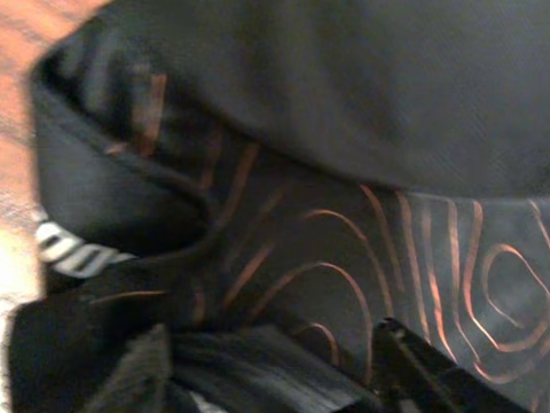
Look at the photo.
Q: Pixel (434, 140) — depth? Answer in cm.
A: 13.3 cm
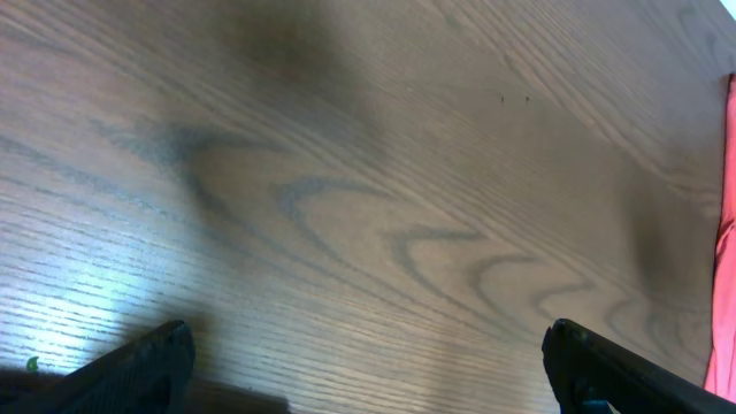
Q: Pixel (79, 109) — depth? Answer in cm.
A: 23.6 cm
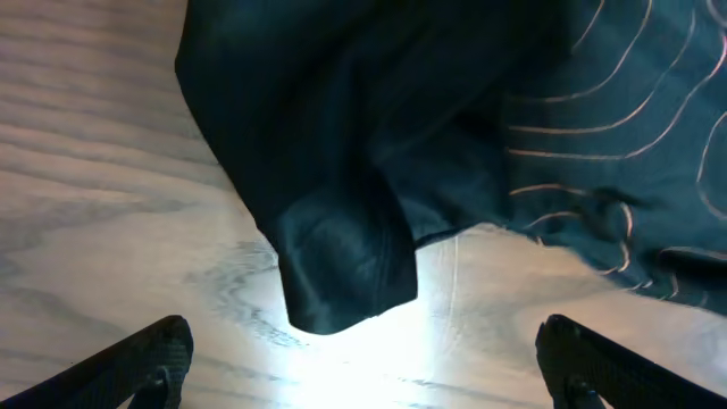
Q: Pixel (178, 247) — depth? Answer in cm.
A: 13.7 cm
